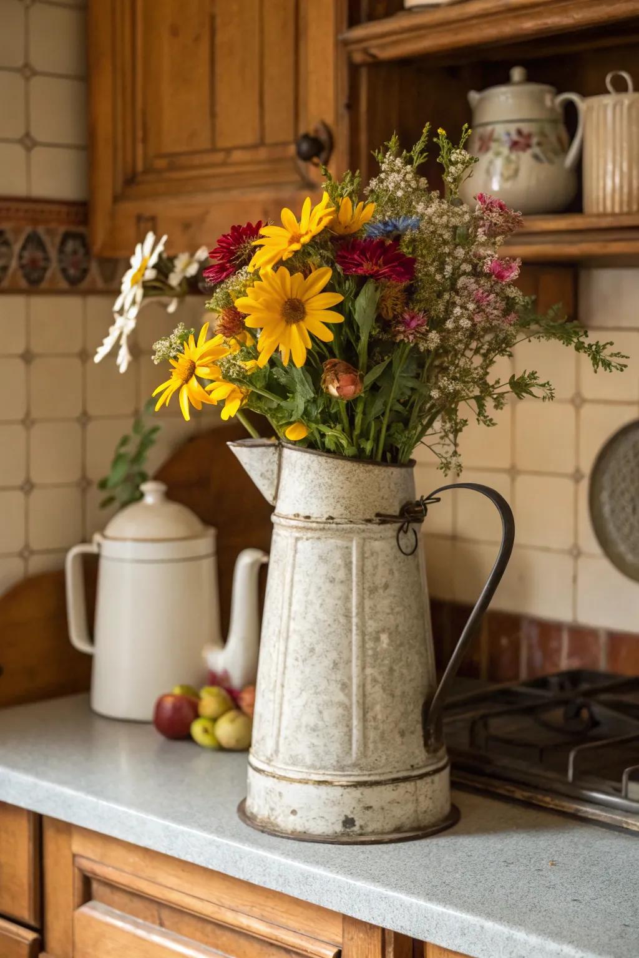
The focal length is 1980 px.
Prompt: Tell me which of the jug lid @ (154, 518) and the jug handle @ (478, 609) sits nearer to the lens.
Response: jug handle

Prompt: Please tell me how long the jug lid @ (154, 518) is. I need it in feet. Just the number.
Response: 0.4

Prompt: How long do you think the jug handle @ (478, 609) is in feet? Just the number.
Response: 0.8

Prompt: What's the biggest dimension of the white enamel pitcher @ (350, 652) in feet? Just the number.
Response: 1.2

